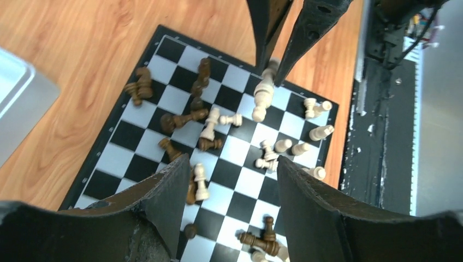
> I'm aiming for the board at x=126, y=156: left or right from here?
Relative to the end effector, the board at x=126, y=156 falls on the left.
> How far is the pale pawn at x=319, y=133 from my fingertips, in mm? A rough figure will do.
The distance from the fingertips to the pale pawn at x=319, y=133 is 197 millimetres.
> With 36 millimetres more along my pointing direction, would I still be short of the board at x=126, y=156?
yes
